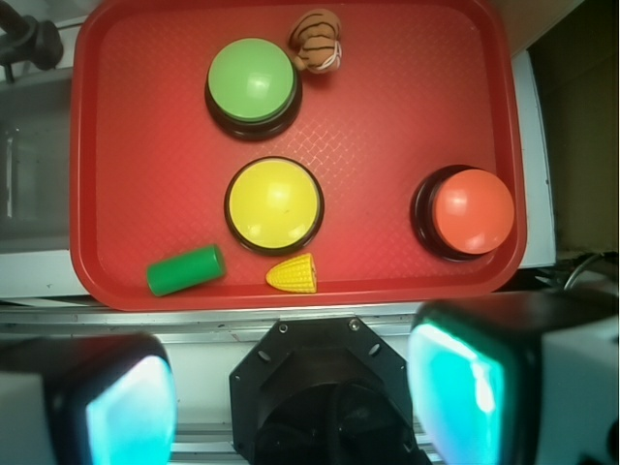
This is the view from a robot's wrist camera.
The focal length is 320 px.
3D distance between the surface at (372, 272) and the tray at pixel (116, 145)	26.8 centimeters
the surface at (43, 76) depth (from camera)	29.9 centimeters
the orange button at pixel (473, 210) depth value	26.5 centimeters
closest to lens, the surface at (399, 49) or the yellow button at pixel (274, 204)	The yellow button at pixel (274, 204)
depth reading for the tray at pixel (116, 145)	29.4 centimeters
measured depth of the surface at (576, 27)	27.1 centimeters
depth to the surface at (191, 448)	28.4 centimeters
